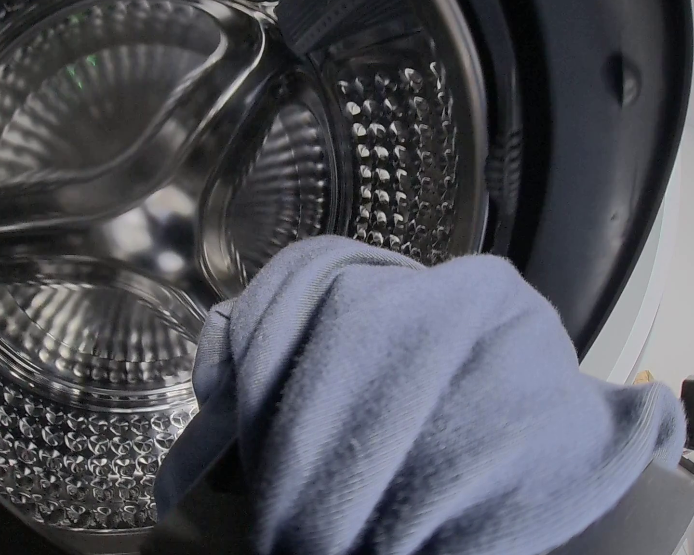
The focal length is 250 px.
Question: What's the camera's distance to pixel (228, 95)? (Unit: centimetres)
Answer: approximately 19.0 cm

Question: Say whether pixel (177, 102) is located less than 8.3 cm from the camera that shot this.
Answer: no

Question: Find the distance between pixel (98, 252) and the camera. (Unit: centimetres)
Answer: approximately 16.0 cm

